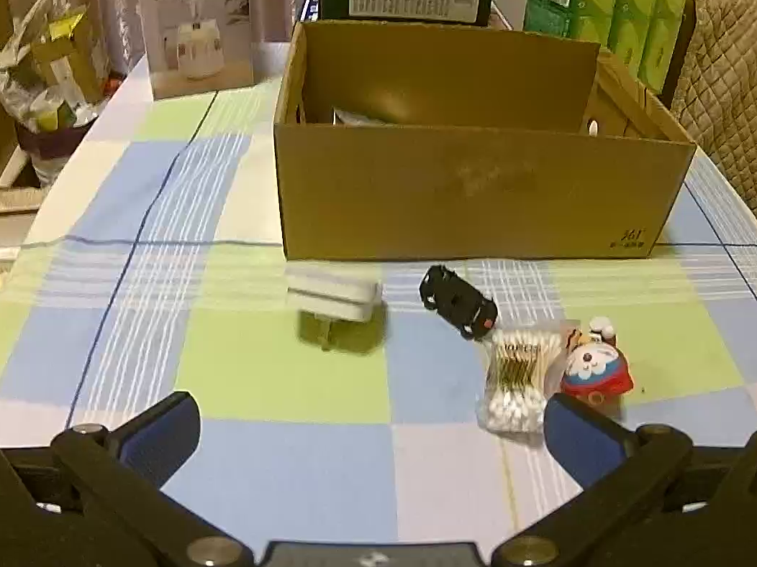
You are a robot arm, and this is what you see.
**Estimate the camera-relative 3D coordinates of the white plug adapter. Units: inches. Axes: x right, y down, z forward.**
-1.0, 0.9, 13.7

**how far is the small black toy car from the camera along each axis (x right, y down, z forward)? give three numbers in inches.**
2.4, 1.0, 15.5

**What is the position of the red Doraemon toy expressed in the camera frame? Axes: x right, y down, z forward. Answer in inches.**
5.6, 2.5, 12.6

